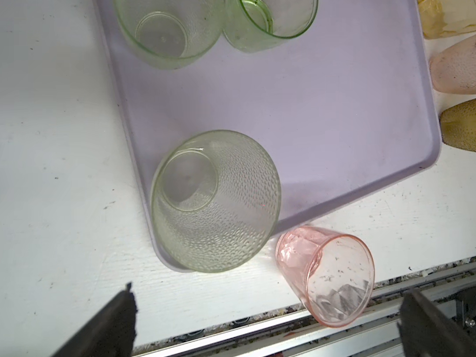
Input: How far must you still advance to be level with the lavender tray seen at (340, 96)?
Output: About 27 cm, forward only.
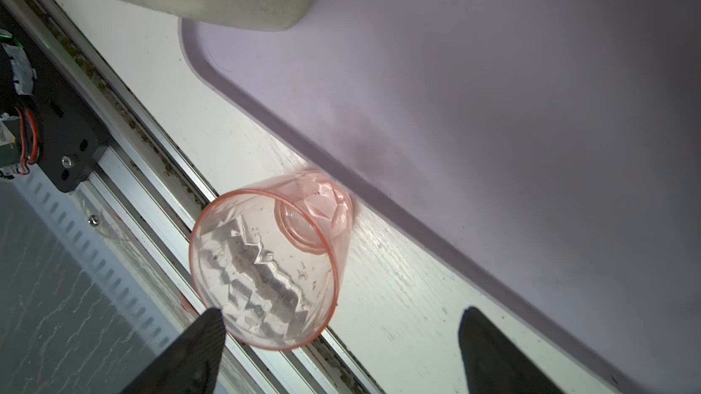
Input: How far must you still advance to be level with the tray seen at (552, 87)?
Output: About 9 cm, forward only.
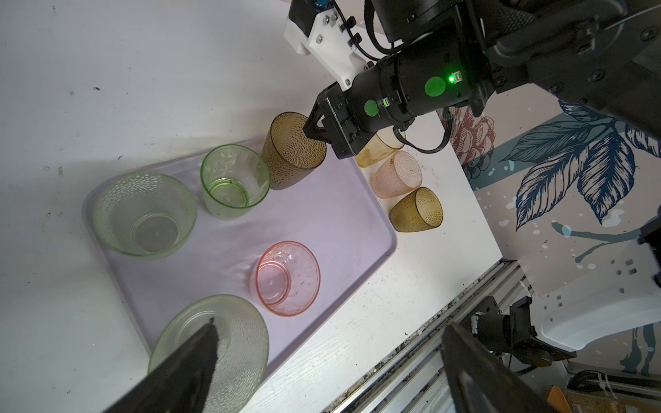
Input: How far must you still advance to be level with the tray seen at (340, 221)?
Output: About 29 cm, forward only.
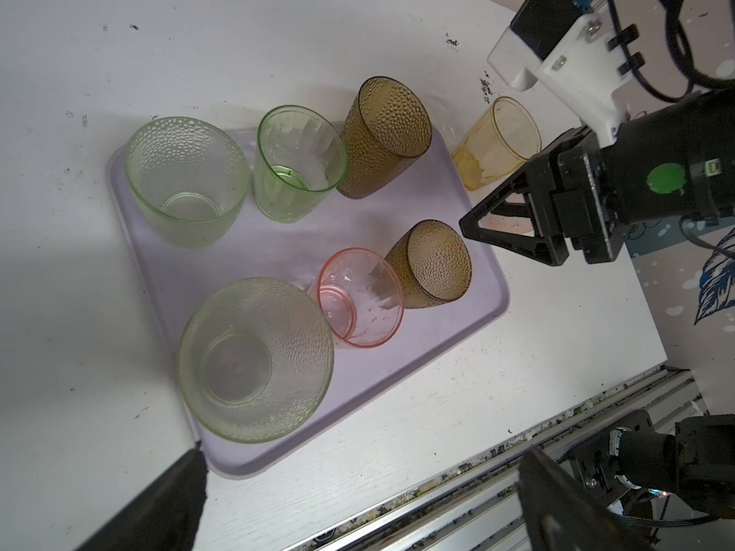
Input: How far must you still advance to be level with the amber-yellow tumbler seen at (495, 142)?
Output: About 34 cm, forward only.
